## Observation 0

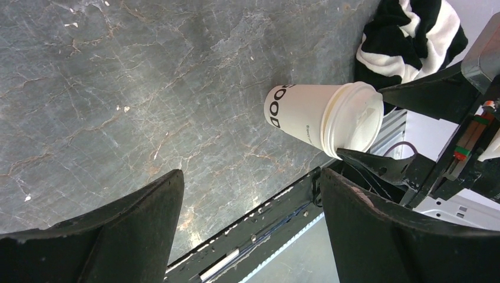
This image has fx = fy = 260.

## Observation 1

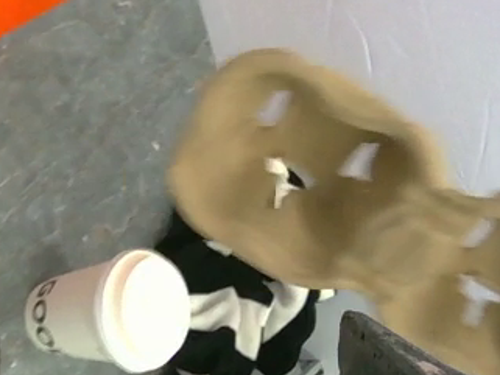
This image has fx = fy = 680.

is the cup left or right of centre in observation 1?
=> Left.
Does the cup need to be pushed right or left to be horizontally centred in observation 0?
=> Left.
